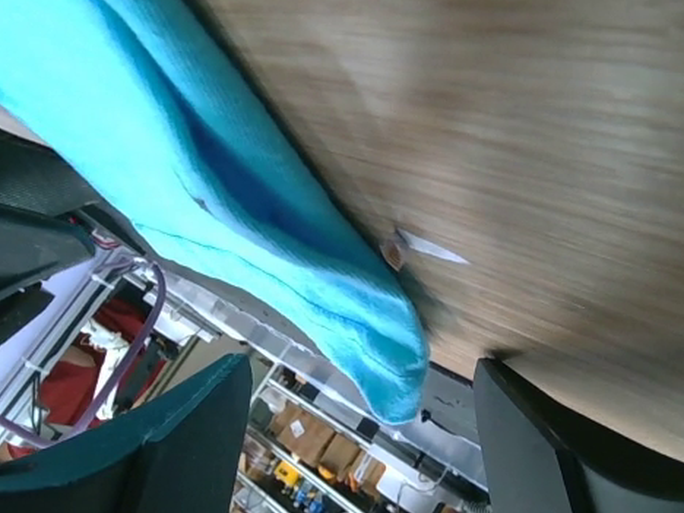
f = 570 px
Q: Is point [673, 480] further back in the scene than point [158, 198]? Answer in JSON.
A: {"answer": false}
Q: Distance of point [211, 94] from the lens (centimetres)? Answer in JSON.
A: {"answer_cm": 8.3}
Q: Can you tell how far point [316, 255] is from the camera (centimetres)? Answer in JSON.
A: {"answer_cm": 11.2}
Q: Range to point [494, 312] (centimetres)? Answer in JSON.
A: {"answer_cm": 11.4}
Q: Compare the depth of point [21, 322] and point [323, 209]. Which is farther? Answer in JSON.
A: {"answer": "point [21, 322]"}
